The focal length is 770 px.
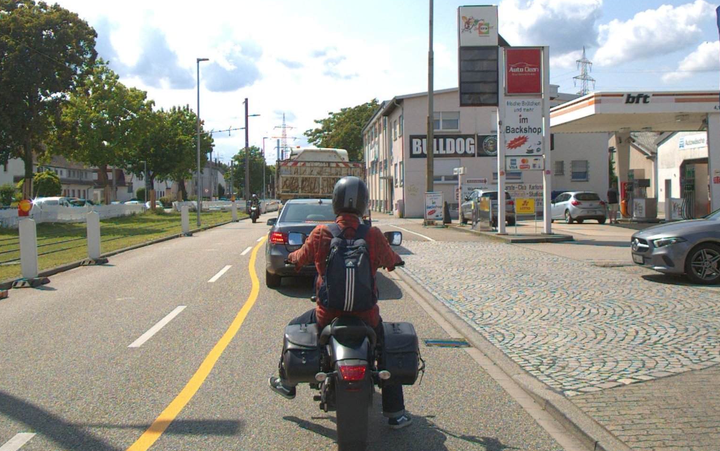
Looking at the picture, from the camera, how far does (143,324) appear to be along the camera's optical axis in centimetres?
935

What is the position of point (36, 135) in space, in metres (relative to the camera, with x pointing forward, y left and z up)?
(41.12, 17.64, 4.70)

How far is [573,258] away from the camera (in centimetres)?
1756

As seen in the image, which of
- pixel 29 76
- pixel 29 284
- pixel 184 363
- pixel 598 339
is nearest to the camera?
pixel 184 363

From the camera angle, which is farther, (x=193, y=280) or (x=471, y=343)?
(x=193, y=280)

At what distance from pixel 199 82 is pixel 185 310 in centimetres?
3238

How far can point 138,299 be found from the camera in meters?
11.7

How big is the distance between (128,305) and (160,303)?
18.9 inches

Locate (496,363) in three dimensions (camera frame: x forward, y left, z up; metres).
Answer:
(7.37, -1.30, -1.25)

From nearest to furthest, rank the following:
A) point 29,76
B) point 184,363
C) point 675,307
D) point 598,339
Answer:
point 184,363
point 598,339
point 675,307
point 29,76

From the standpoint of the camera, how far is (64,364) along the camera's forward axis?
714cm

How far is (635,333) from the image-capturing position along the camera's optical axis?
8.43m

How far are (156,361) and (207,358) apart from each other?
0.50m

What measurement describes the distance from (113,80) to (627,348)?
5462 centimetres

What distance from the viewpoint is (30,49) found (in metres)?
38.4

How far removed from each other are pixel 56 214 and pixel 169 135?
3005 centimetres

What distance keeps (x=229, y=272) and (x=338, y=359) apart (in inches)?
444

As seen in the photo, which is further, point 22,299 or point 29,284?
point 29,284

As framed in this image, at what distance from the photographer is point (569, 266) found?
1557 cm

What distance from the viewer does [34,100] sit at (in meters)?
41.0

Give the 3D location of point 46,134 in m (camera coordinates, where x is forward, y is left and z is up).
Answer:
(45.42, 18.91, 5.23)

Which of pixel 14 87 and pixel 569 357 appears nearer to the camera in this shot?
pixel 569 357

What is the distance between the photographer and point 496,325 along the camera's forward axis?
30.2 ft
